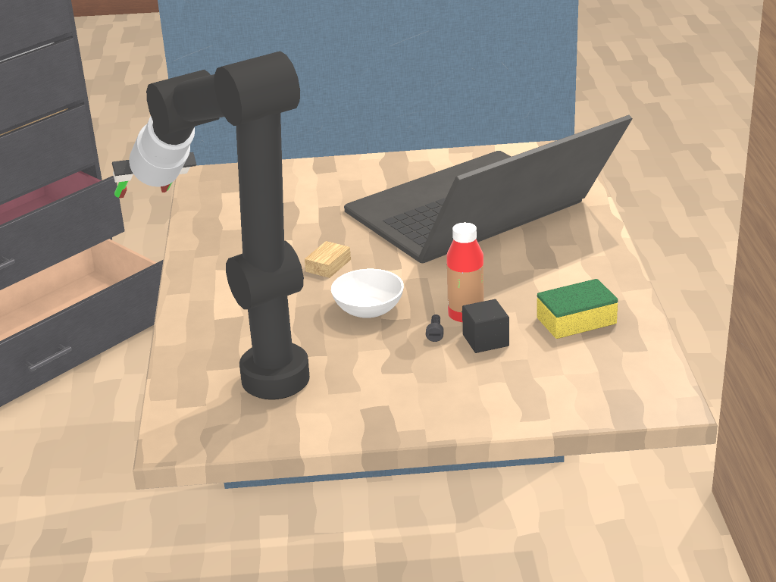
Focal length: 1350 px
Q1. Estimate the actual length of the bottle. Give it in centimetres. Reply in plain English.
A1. At full length, the bottle measures close to 11 cm.

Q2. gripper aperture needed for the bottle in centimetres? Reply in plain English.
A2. The bottle is roughly 5 cm across.

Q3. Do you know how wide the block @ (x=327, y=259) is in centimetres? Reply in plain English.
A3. Width-wise, the block @ (x=327, y=259) comes in at 6 cm.

